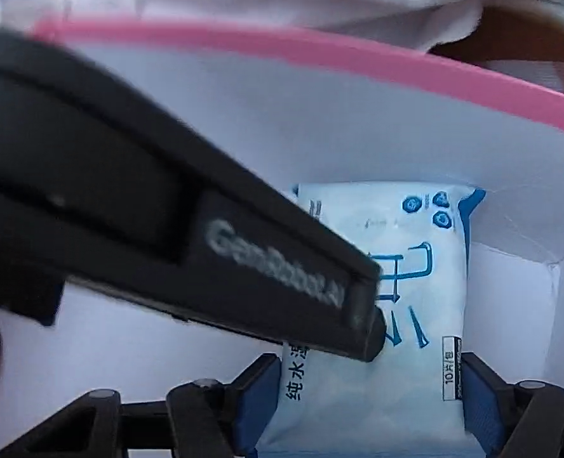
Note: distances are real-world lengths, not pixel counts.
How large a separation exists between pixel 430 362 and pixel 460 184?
0.09m

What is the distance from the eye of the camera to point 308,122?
193mm

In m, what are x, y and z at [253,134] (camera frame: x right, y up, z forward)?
(-0.014, 0.044, 0.216)

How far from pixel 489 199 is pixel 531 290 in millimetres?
49

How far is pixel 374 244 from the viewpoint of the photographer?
14.6 centimetres

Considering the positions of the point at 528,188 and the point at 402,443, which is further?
the point at 528,188

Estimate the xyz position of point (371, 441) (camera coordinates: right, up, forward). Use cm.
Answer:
(2.3, -5.7, 11.7)

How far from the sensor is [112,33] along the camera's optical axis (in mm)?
198

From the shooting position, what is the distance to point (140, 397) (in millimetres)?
210

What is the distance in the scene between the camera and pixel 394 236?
0.15 metres

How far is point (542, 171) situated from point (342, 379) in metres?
0.11

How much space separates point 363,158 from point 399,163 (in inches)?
0.62

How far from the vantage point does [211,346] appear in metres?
0.22

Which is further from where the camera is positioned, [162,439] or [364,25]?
[364,25]

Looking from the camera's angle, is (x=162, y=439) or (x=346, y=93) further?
(x=346, y=93)

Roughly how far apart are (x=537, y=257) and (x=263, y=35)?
0.15 metres

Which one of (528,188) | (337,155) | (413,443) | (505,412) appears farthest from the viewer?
(337,155)

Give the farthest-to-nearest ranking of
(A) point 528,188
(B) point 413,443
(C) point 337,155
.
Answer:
1. (C) point 337,155
2. (A) point 528,188
3. (B) point 413,443

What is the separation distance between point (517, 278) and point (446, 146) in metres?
0.07

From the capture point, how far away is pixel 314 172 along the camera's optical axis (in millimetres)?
217

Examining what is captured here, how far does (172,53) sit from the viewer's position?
0.635 feet

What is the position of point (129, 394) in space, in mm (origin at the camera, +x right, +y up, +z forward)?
(-76, -78, 212)

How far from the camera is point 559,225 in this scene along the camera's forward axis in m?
0.17
